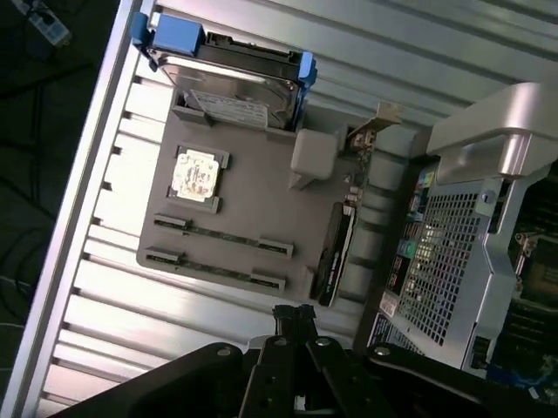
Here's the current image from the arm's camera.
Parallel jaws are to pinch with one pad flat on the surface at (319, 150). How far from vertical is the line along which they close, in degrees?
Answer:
2 deg
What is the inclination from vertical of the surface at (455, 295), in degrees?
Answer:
3 deg
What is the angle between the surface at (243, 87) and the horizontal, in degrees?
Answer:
89 deg
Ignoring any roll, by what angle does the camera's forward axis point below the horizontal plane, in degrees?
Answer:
89 deg
